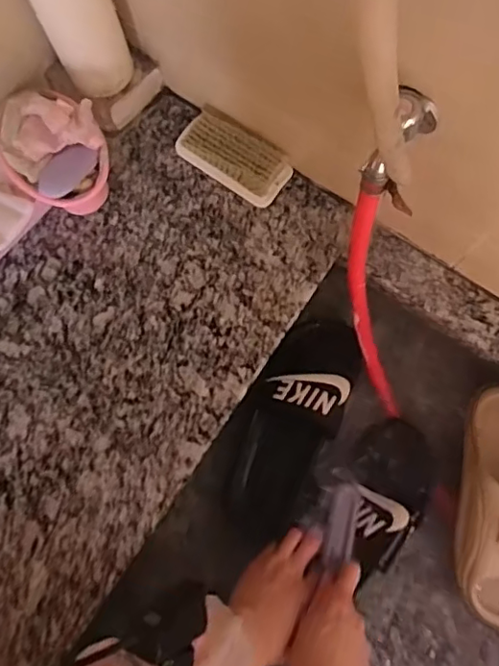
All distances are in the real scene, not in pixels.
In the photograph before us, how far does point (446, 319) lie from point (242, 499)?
0.31 meters

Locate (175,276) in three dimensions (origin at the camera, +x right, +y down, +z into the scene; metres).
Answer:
(-0.082, -0.069, 0.659)

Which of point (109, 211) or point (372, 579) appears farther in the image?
point (372, 579)

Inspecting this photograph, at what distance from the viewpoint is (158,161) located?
2.239 feet

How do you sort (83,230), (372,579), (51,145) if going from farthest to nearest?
1. (372,579)
2. (83,230)
3. (51,145)

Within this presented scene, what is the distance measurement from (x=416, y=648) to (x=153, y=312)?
1.580ft

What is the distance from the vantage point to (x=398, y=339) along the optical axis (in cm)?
79.2

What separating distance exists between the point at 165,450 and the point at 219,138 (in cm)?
33.8

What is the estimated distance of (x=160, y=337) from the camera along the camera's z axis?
0.65 m

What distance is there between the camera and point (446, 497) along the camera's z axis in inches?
29.64

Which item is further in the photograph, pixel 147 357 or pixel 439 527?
pixel 439 527

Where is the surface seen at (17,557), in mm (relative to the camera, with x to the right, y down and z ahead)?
(-211, 193, 617)

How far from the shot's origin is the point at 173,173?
2.230 feet

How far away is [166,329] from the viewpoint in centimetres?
65.0

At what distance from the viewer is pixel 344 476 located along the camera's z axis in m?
0.73

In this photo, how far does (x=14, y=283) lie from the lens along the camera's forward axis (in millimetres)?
661

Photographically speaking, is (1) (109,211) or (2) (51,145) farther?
(1) (109,211)

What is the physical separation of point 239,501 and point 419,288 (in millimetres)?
322

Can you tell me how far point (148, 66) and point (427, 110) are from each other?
37.9 centimetres

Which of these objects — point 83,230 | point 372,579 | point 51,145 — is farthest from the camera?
point 372,579

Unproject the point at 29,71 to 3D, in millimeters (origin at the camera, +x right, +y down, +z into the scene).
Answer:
(-253, -300, 625)

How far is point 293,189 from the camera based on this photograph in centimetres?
67.3

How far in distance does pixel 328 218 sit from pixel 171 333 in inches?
8.71
